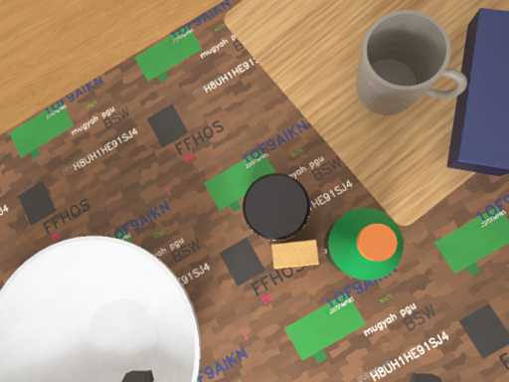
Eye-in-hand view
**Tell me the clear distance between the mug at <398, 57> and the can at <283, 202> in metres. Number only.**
0.134

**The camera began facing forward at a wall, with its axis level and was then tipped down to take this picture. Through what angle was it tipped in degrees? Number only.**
79

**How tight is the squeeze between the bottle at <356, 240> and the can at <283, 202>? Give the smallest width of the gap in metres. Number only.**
0.028

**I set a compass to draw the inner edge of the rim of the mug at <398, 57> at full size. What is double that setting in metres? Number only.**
0.084

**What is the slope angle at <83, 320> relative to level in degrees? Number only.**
32

